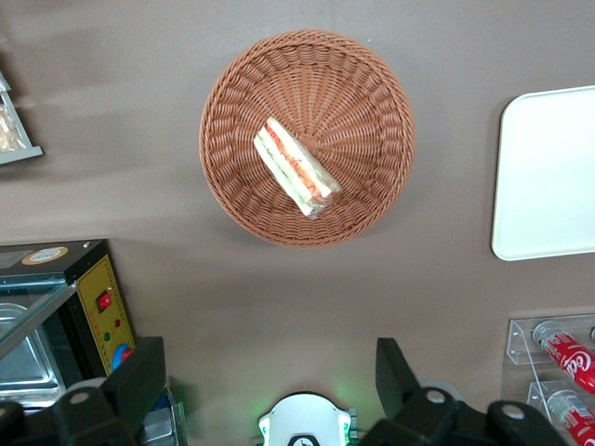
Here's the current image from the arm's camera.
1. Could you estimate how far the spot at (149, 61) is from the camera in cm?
50.5
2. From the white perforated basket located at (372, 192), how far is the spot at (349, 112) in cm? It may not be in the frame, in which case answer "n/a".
n/a
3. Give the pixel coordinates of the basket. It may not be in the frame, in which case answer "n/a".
(233, 92)
